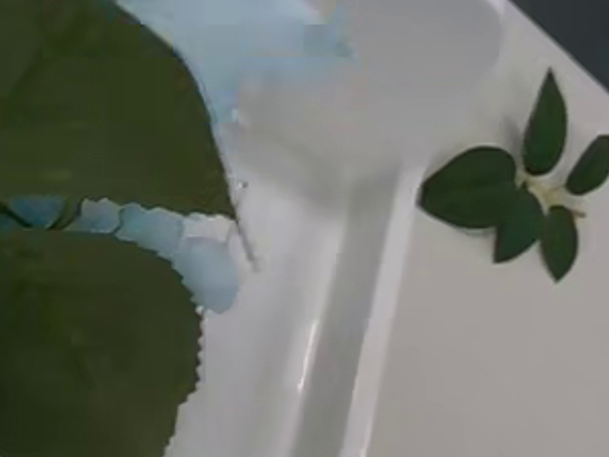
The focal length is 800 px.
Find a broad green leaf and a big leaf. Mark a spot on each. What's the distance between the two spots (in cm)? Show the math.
Broad green leaf: pixel (469, 188), depth ≈ 44.2 cm
Big leaf: pixel (544, 139), depth ≈ 46.4 cm
Gap across the image ≈ 5.8 cm
Depth gap = 46.4 − 44.2 = 2.2 cm
Distance = √(gap across the image² + depth gap²) = √(5.8² + 2.2²) = 6.2 cm
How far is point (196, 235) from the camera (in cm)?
32.4
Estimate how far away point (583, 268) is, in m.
0.502
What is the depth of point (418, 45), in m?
0.302
